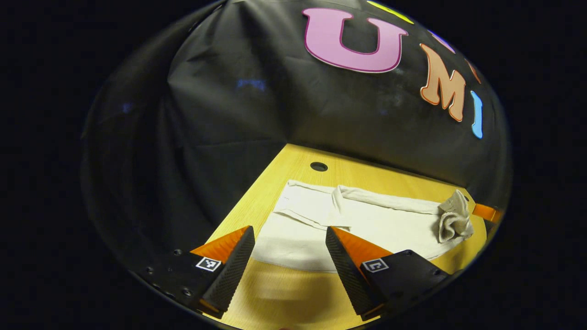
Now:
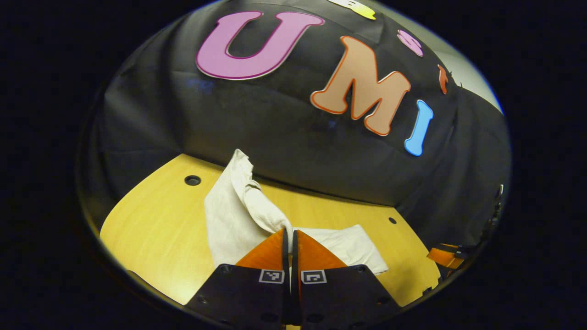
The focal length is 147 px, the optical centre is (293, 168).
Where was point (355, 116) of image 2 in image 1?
[444, 106]
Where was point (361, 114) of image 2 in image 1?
[447, 104]
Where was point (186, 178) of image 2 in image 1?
[311, 166]
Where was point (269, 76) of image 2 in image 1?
[387, 71]
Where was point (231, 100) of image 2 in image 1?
[358, 89]
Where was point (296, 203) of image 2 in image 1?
[408, 183]
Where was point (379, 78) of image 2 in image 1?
[449, 76]
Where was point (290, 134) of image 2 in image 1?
[407, 121]
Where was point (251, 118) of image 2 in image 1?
[377, 107]
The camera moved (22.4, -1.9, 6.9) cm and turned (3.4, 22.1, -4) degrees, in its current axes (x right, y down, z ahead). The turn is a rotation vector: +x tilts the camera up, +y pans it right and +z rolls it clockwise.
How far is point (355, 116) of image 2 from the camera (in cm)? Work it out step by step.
In image 1: (444, 106)
Lens distortion: too large to triangulate
Depth by eye ≈ 37.1 cm
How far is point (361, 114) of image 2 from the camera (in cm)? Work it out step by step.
In image 1: (447, 104)
Lens distortion: too large to triangulate
Depth by eye ≈ 36.6 cm
